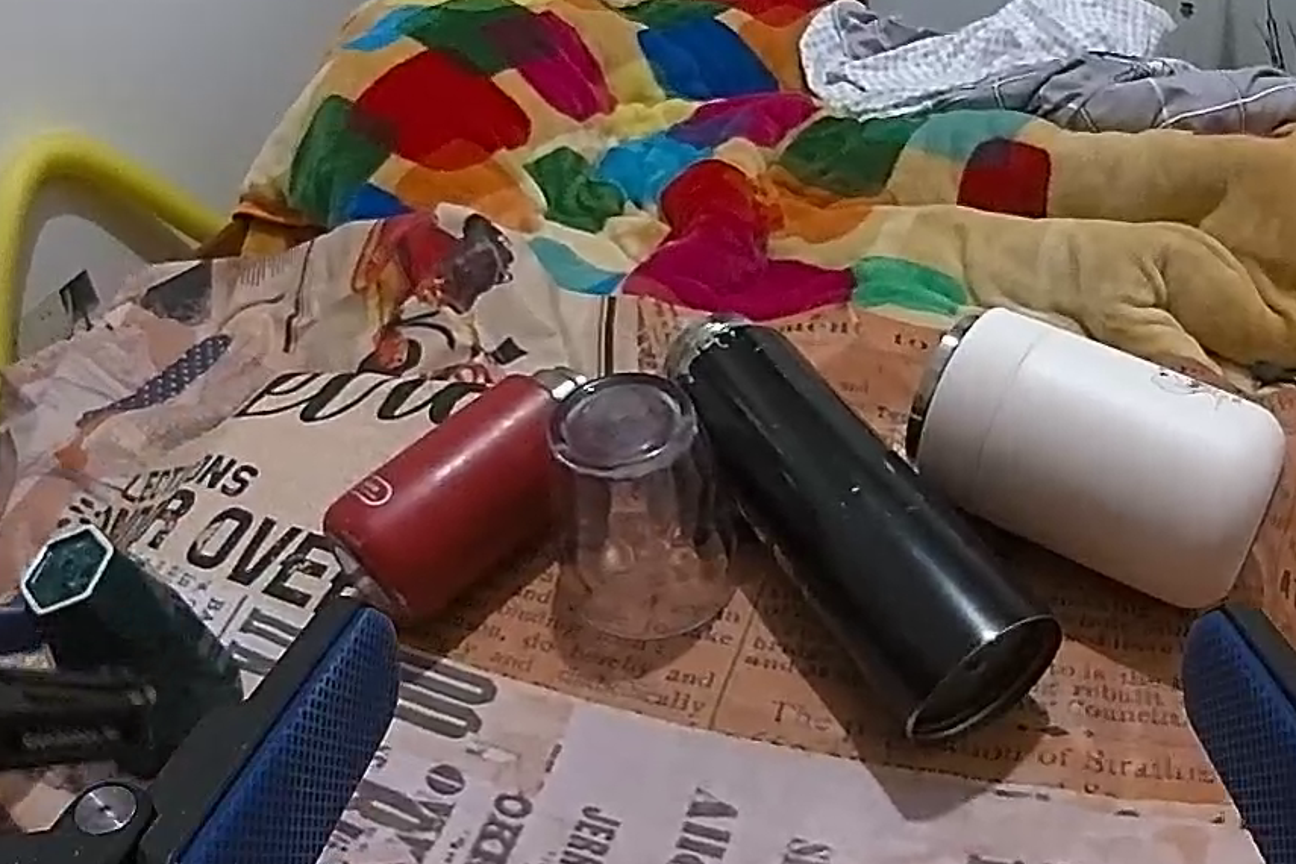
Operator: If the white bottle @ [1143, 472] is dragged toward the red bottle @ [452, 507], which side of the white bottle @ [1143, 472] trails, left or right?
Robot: right
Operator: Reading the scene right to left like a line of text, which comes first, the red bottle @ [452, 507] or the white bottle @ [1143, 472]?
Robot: the white bottle
